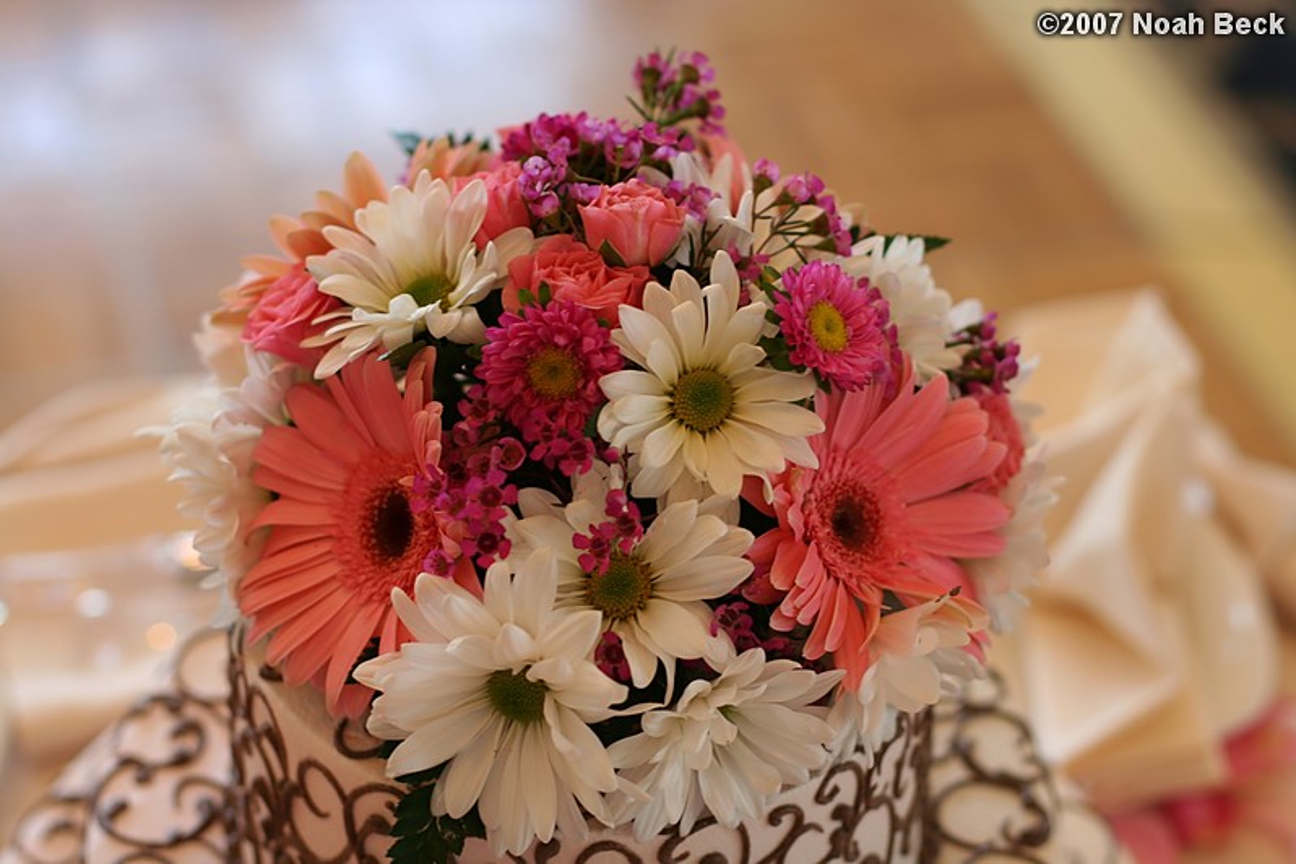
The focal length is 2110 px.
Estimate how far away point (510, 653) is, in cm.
43.3
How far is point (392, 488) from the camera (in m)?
0.473
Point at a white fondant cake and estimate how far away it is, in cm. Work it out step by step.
Location: (358, 803)
Edge pixels: (236, 773), (923, 822)
Size in the image = √((923 − 236)² + (822 − 773)²) = 689 px
True size ≈ 16.5 cm
Depth = focal length × true size ÷ size in the image = 2110 × 16.5 ÷ 689 = 50.5 cm
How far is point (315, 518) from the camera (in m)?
0.479
